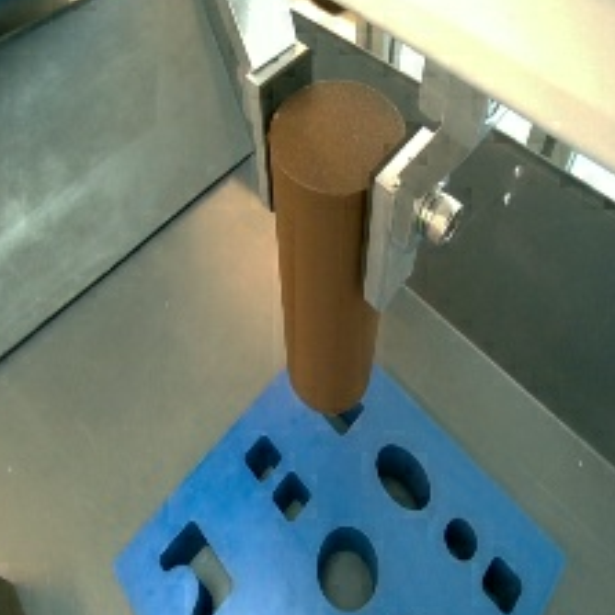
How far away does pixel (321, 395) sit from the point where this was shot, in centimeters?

17.5cm

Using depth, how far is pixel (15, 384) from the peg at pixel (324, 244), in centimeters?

43.4cm

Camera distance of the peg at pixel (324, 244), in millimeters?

123mm

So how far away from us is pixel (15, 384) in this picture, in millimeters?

429mm

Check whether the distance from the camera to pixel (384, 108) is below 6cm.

no

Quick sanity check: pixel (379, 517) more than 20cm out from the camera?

yes

